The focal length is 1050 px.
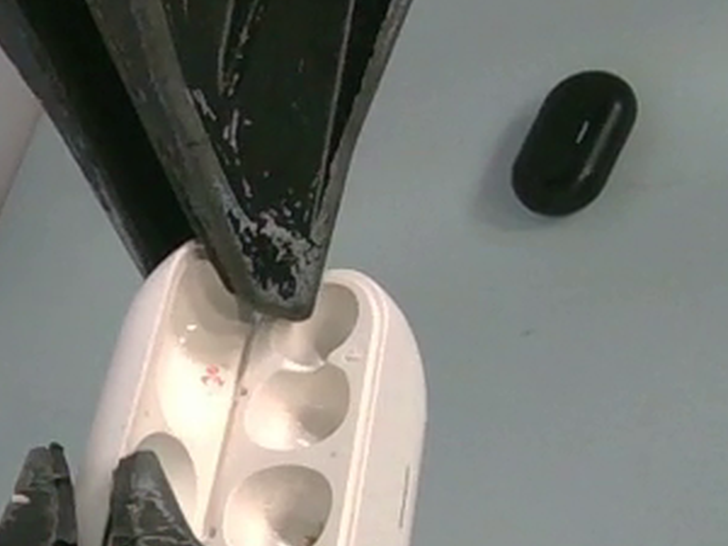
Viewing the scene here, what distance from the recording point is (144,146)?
0.165 metres

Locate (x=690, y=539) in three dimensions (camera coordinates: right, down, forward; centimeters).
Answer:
(11.5, 9.8, 41.0)

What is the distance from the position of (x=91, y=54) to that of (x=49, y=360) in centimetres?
45.0

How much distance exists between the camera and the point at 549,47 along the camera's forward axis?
529mm

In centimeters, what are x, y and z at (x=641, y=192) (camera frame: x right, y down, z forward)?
(11.1, -3.2, 47.8)

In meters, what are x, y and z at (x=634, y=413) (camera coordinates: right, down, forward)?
(0.101, 0.056, 0.438)

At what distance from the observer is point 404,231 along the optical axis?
51.9cm

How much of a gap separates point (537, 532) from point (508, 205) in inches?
5.89

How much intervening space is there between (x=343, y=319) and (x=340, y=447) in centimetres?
2.4

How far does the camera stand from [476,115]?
0.529 meters

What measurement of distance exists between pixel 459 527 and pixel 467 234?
0.446 ft

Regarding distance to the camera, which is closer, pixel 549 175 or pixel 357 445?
pixel 357 445

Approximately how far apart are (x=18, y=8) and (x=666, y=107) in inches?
14.85

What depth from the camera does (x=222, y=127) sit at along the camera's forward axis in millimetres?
154

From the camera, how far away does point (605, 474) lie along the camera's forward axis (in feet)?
1.418

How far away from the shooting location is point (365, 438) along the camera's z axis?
0.486 feet

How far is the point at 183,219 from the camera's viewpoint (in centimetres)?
16.7

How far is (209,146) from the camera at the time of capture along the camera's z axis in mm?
152

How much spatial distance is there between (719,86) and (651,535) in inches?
7.56

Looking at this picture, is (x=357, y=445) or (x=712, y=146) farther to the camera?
(x=712, y=146)
